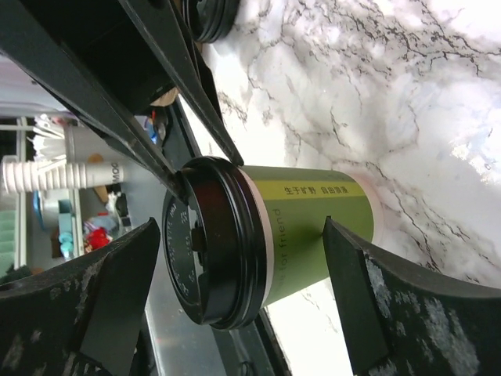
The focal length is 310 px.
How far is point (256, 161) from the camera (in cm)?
31.4
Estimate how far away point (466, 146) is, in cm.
15.1
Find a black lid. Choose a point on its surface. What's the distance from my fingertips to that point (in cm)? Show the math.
Where the fingertips would meet: pixel (240, 230), depth ≈ 14.9 cm
Black lid: pixel (218, 231), depth ≈ 12.7 cm
Forward = object depth − fingertip depth = 12.7 − 14.9 = -2.2 cm
Right of the fingertips ≈ -0.8 cm
Down from the fingertips ≈ -0.2 cm
Straight-line distance = √(forward² + right² + down²) = √((-2.2)² + (-0.8)² + (-0.2)²) = 2.3 cm
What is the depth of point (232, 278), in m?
0.128
